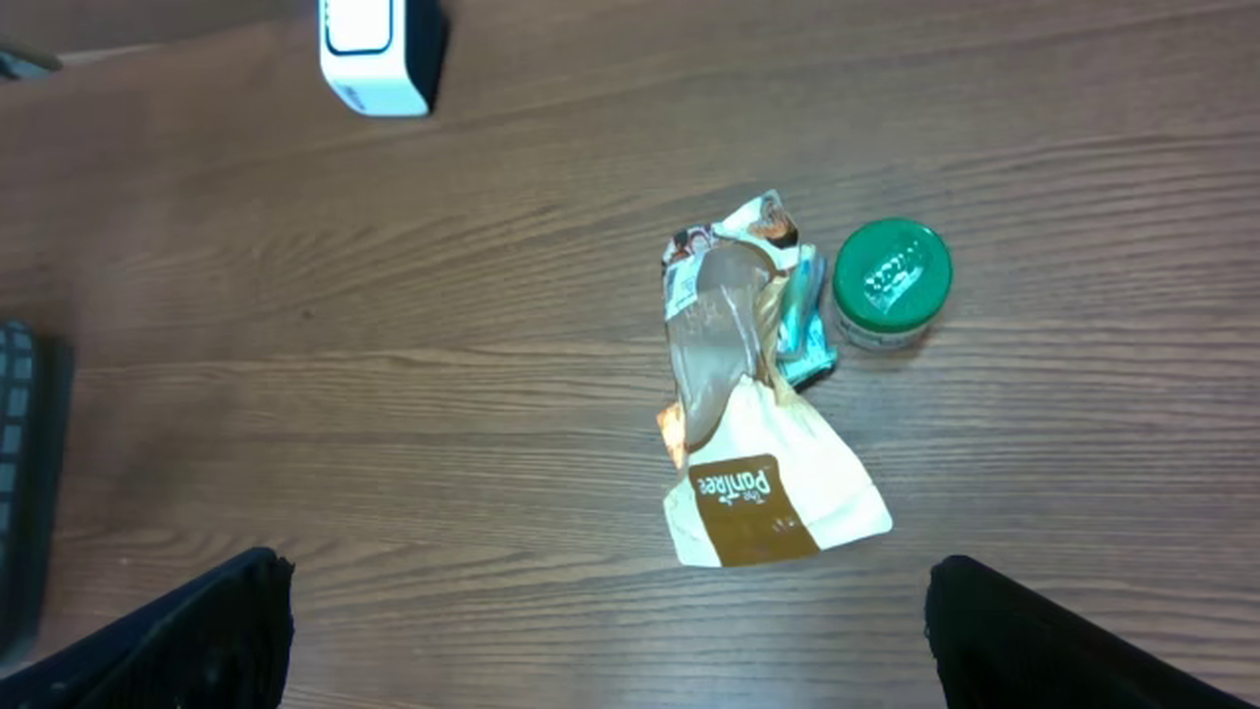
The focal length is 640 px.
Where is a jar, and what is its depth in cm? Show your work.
Position in the image: (890, 280)
Edge pixels: (833, 282), (951, 282)
Size in the image = 951 - 833 = 118 px
True size: about 6.4 cm
Distance = focal length * true size / size in the image = 640 * 6.4 / 118 = 34.7 cm
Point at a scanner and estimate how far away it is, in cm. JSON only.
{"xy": [378, 48], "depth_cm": 54.5}
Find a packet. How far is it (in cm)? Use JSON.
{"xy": [774, 505], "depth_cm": 35.9}
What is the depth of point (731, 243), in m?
0.387
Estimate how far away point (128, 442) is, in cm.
63.0
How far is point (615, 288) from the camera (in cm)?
50.9
